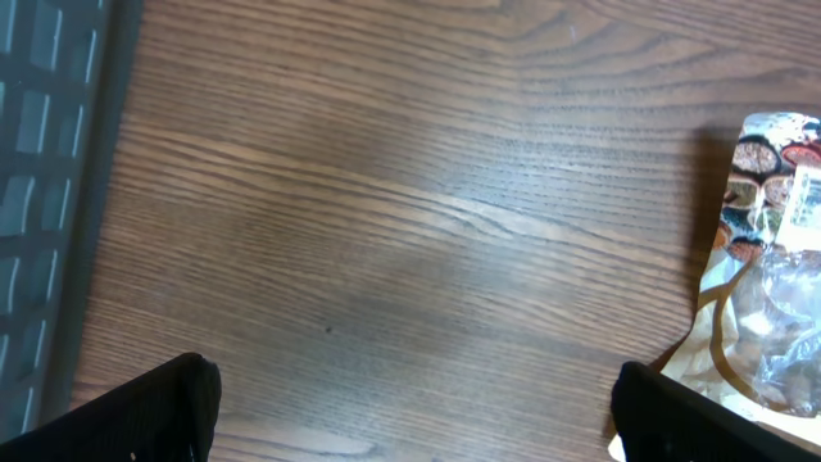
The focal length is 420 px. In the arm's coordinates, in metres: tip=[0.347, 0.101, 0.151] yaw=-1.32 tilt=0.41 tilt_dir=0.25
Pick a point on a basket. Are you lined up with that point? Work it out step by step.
Basket: pixel (53, 128)
Going straight down, the gripper lands at: (410, 275)
Gap right in the picture ≈ -0.181 m
Gap up in the picture ≈ 0.079 m
Picture right, in the arm's axes = (cos(yaw), sin(yaw)) = (cos(-1.32), sin(-1.32)) = (0.248, -0.969)
Picture up, in the arm's axes = (-sin(yaw), cos(yaw)) = (0.969, 0.248)
Move = gap right * picture right + gap up * picture up = -0.181 * (0.248, -0.969) + 0.079 * (0.969, 0.248) = (0.032, 0.195) m
Target = tip + move = (0.347, 0.101) + (0.032, 0.195) = (0.379, 0.296) m
Distance to move = sqrt(0.032^2 + 0.195^2) = 0.198 m
Lined up (within 0.02 m)? 0.198 >= 0.02, so no
